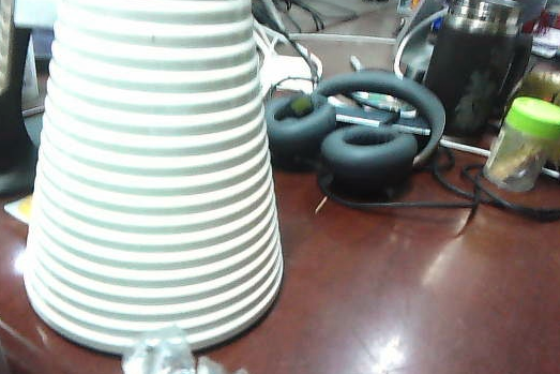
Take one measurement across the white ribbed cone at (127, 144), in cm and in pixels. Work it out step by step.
Actual size ≈ 12.4 cm
Endpoints: (41, 144), (268, 144)
Size in pixels = 268 - 41 = 227 px
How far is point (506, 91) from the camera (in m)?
0.567
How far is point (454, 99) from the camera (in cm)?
54.9
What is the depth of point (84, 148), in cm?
23.8
